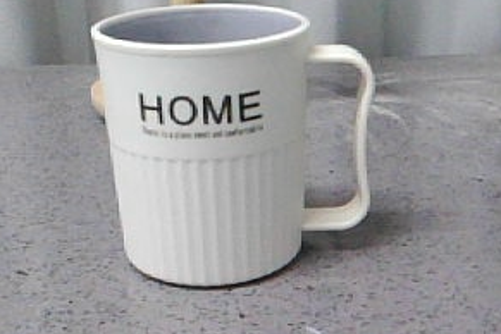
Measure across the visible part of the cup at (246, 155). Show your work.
Actual span ≈ 11.5 cm
Opposite edges: (224, 4), (265, 275)
Span in pixels = √((265 − 224)² + (275 − 4)²) = 274 px
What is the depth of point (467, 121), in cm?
52.2
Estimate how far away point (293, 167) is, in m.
0.33
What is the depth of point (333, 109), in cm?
55.4
